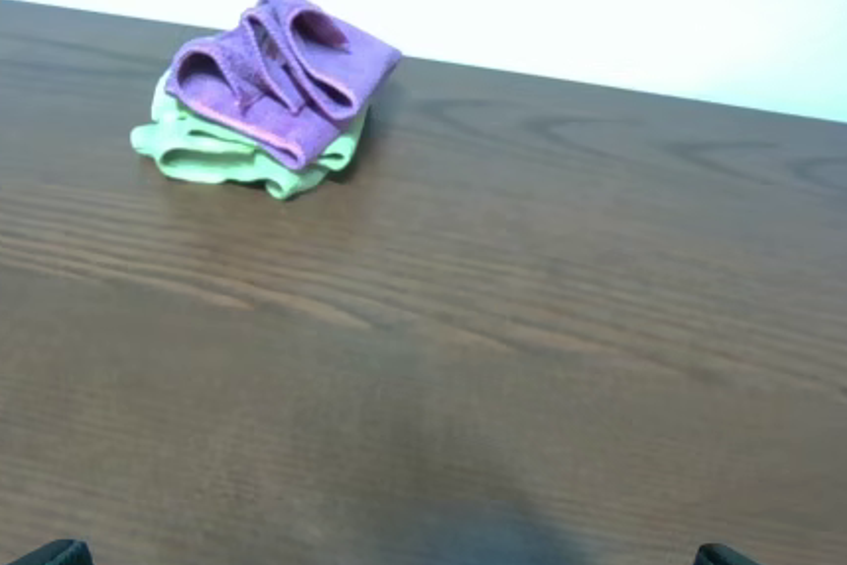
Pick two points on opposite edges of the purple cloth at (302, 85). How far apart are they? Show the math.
Physical size ~ 8.4 cm
Edges: (218, 35), (353, 115)
Apparent size = sqrt((353 - 218)**2 + (115 - 35)**2) = 157 px
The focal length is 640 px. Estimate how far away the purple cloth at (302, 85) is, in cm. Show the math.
Distance from the camera = focal length * physical size / apparent size = 640 * 8.4 / 157 = 34.2 cm
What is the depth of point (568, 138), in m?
0.482
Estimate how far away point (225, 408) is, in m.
0.278
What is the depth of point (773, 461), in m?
0.286
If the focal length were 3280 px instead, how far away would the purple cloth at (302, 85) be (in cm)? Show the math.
Distance from the camera = focal length * physical size / apparent size = 3280 * 8.4 / 157 = 175.5 cm
